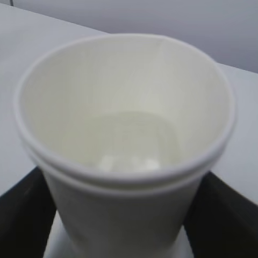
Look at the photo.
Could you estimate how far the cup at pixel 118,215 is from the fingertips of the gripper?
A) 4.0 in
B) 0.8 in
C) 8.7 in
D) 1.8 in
D
